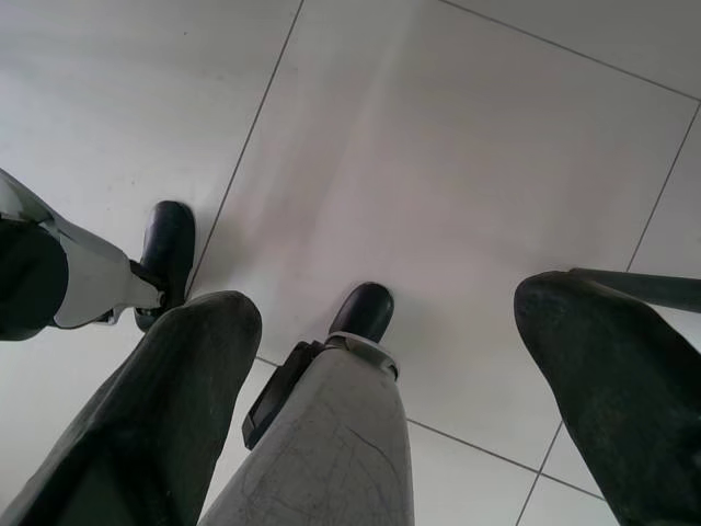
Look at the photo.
From the camera, how far is the spot at pixel x=240, y=267? Round it. Answer in a sentence.
The spot at pixel x=240, y=267 is at a depth of 0.64 m.
From the camera, how far is the spot at pixel x=680, y=93? Round it. Answer in a sentence.
The spot at pixel x=680, y=93 is at a depth of 0.61 m.
From the camera, how far is the spot at pixel x=325, y=267? Round it. Answer in a sentence.
The spot at pixel x=325, y=267 is at a depth of 0.63 m.
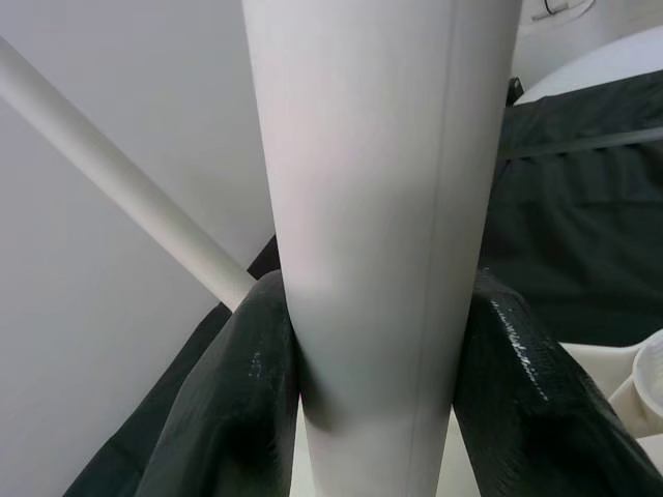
From the camera, how far is the spot at pixel x=238, y=350? Round it. Answer in a sentence.
The spot at pixel x=238, y=350 is at a depth of 0.06 m.
From the camera, how far is the spot at pixel x=342, y=380? Round it. Answer in a sentence.
The spot at pixel x=342, y=380 is at a depth of 0.07 m.
From the camera, how far is the spot at pixel x=359, y=431? Round it. Answer in a sentence.
The spot at pixel x=359, y=431 is at a depth of 0.08 m.
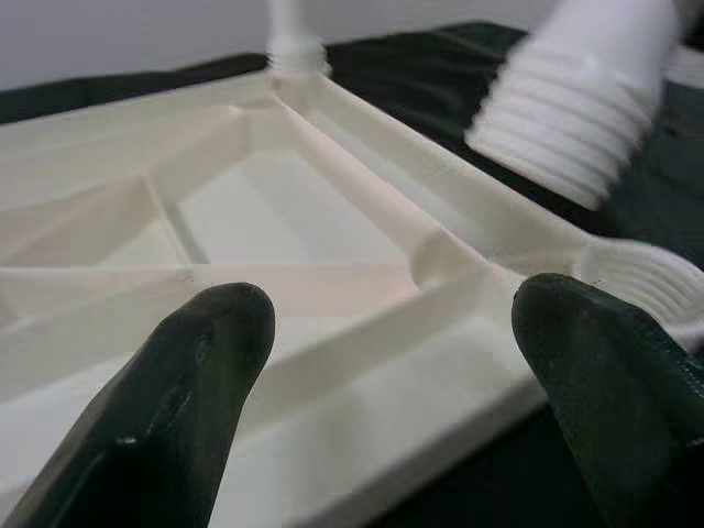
From the camera, how far is the spot at pixel x=245, y=315? Round it. Answer in a sentence.
The spot at pixel x=245, y=315 is at a depth of 0.09 m.
From the camera, how far is the spot at pixel x=209, y=371? Round it. Answer in a sentence.
The spot at pixel x=209, y=371 is at a depth of 0.07 m.
From the camera, how far is the spot at pixel x=593, y=328? Round it. Answer in a sentence.
The spot at pixel x=593, y=328 is at a depth of 0.07 m.
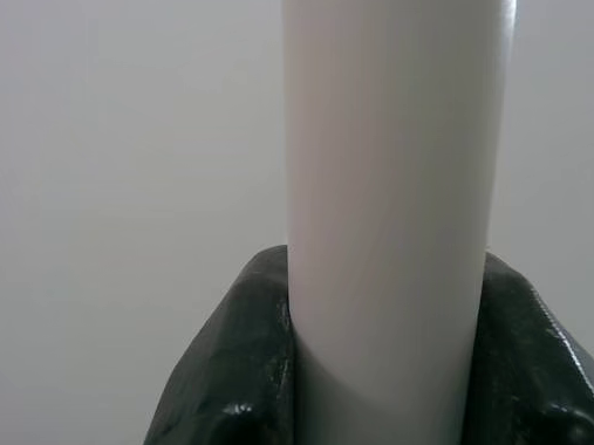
From the camera, how far is the spot at pixel x=462, y=287? Round it. Answer in a sentence.
The spot at pixel x=462, y=287 is at a depth of 0.06 m.
From the camera, how far is the spot at pixel x=409, y=296? Round it. Answer in a sentence.
The spot at pixel x=409, y=296 is at a depth of 0.06 m.
From the camera, how far is the spot at pixel x=338, y=91? Round it. Answer in a sentence.
The spot at pixel x=338, y=91 is at a depth of 0.06 m.
